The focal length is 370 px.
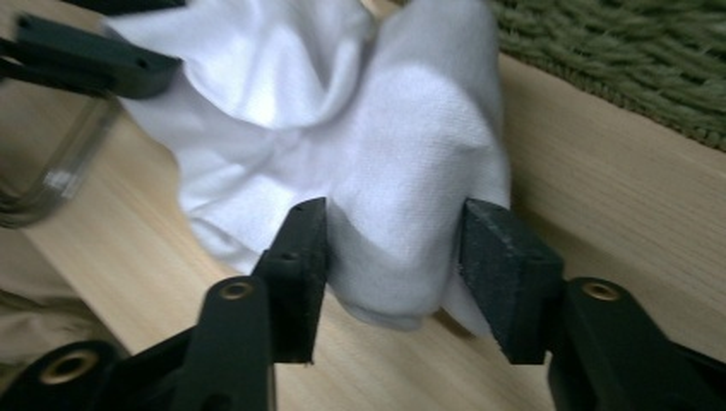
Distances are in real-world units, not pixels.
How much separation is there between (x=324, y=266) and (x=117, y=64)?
0.084 m

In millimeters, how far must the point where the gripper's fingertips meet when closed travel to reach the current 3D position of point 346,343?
48

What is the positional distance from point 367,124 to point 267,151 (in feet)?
0.137

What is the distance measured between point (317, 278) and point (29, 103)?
20.9 cm

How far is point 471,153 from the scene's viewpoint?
0.086m

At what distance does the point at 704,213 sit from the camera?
0.362 ft

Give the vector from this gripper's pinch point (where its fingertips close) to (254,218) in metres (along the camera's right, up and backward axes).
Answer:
(-0.042, 0.003, -0.001)

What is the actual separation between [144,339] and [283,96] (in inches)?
4.55

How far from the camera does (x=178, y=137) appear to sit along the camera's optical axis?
0.133 m

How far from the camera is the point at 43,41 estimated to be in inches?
3.86

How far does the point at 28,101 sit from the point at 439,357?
23.6 cm

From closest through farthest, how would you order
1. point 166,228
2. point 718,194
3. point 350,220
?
point 350,220
point 718,194
point 166,228

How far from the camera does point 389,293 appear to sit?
0.290 ft

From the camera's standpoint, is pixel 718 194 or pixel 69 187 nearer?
pixel 718 194

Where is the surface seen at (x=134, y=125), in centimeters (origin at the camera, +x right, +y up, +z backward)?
(-10.6, 3.7, -17.2)

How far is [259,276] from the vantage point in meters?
0.070

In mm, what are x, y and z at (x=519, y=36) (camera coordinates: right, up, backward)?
(51, 54, -119)

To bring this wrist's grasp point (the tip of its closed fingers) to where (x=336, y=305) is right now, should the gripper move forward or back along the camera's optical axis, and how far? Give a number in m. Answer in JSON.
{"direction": "forward", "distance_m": 0.021}

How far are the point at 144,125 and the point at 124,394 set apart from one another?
107 mm

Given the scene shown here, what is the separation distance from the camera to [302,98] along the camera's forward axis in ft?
0.368

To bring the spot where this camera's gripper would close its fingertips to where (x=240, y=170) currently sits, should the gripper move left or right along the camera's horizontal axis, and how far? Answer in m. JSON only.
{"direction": "left", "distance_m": 0.047}

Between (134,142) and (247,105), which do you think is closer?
(247,105)

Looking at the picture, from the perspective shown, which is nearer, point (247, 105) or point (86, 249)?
point (247, 105)

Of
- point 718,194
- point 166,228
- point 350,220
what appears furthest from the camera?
point 166,228

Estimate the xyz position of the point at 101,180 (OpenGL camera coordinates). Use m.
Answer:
(-0.121, 0.011, -0.171)

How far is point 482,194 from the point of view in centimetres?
9.1

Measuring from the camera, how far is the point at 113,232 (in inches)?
6.47
